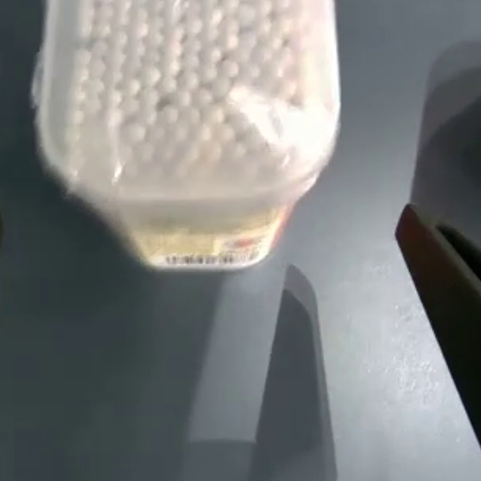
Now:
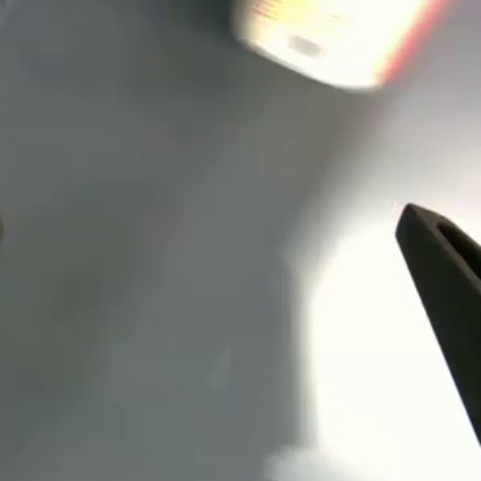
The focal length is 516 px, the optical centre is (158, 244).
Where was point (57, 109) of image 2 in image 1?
out of view
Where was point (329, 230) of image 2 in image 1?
[241, 380]
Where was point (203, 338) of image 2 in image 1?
out of view
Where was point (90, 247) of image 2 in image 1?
out of view
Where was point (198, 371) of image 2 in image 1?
out of view
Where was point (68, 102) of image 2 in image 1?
out of view
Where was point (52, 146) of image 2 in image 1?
out of view
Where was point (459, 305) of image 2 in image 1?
on the gripper
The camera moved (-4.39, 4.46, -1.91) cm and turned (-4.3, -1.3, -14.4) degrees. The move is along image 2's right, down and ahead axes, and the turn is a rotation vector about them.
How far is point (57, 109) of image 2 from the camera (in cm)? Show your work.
In image 1: out of view, so can't triangulate
Depth: about 22.8 cm
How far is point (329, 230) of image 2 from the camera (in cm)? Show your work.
In image 1: (241, 380)
Lens distortion: small
Without the rotation = (241, 380) rotated by (4.3, 1.3, 14.4) degrees = (220, 358)
Shift in y = 358 - 230 = 128 px
Pixels from centre = 358 - 244 = 114 px
Depth = (focal length * move down - pixels from centre * move ahead) / shift = (516 * 4.46 - 114 * (-1.91)) / 128 = (2301.36 - (-217.74)) / 128 = 2519.1 / 128 = 19.7 cm
